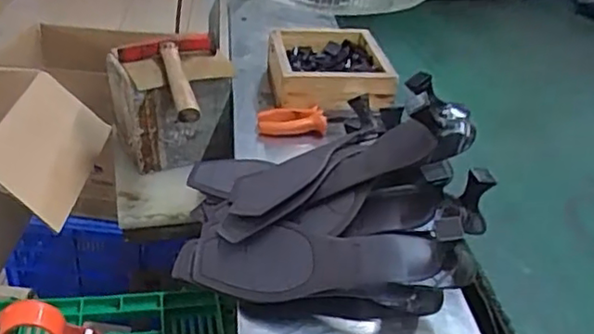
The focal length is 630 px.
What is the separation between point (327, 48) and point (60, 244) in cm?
96.9

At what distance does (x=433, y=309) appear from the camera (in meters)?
0.559

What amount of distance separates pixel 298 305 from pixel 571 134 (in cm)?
59.2

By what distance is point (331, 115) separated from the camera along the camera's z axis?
2.799ft

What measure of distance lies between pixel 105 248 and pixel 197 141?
0.745 m

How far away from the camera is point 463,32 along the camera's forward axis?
1.194 metres

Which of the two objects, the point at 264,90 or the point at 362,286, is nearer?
the point at 362,286

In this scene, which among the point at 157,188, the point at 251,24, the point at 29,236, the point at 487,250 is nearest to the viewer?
the point at 487,250

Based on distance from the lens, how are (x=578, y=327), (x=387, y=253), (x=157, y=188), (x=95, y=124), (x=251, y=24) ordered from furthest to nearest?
(x=251, y=24)
(x=95, y=124)
(x=157, y=188)
(x=578, y=327)
(x=387, y=253)

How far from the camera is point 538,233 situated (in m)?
0.724

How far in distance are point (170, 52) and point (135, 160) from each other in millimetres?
173

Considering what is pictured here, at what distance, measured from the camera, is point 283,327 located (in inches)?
21.06

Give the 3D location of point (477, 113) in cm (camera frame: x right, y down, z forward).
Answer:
(25.8, -7.7, 98.4)

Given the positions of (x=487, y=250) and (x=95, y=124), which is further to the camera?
(x=95, y=124)

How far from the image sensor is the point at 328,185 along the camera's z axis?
610 mm

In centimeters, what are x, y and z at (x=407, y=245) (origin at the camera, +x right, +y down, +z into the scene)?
(8.8, 6.4, 53.6)

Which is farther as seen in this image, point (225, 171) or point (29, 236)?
point (29, 236)

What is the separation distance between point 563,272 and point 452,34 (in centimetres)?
64.8

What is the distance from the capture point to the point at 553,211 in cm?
77.6

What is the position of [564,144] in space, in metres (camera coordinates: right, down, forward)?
(0.361, -0.030, 0.945)

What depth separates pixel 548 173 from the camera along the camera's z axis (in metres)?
0.860

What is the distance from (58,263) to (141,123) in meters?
0.852

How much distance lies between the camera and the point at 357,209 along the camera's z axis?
0.586 meters
